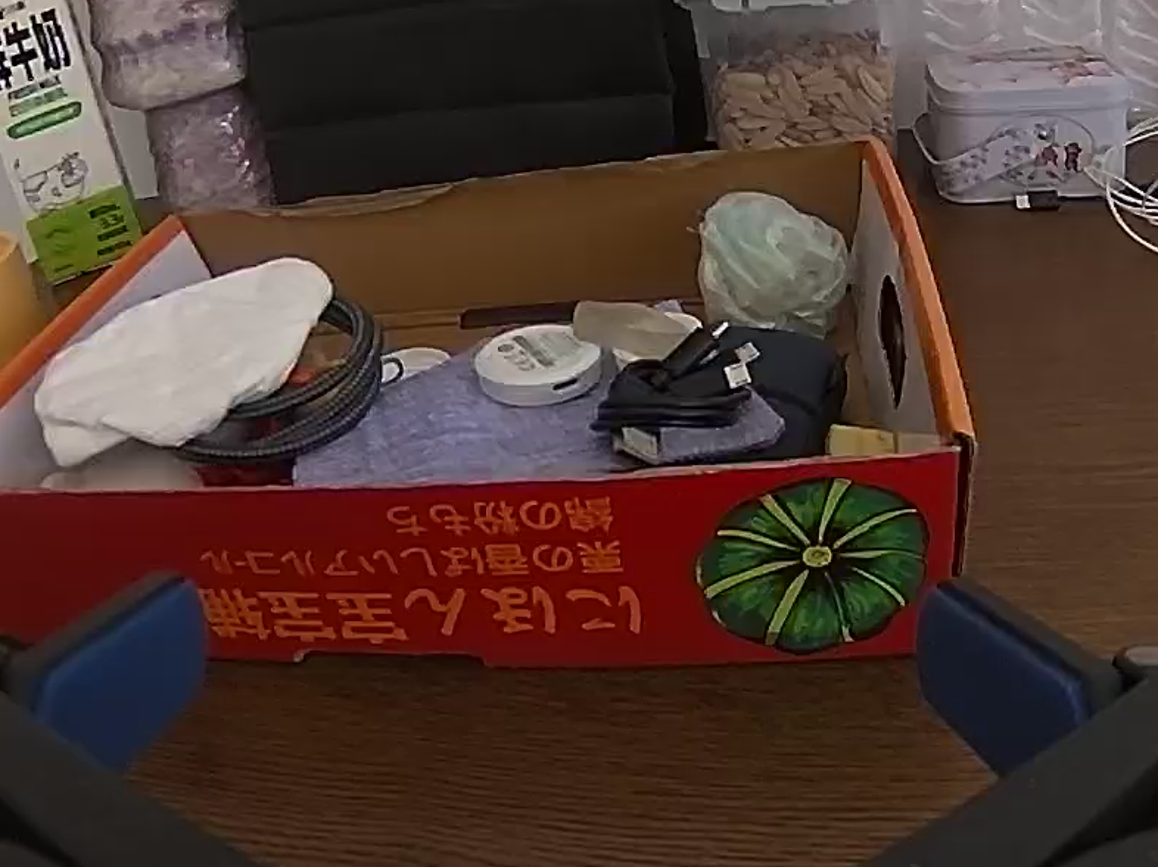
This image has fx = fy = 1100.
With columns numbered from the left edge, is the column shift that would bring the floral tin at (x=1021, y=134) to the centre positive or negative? negative
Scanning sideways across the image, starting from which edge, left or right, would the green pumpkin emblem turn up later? left
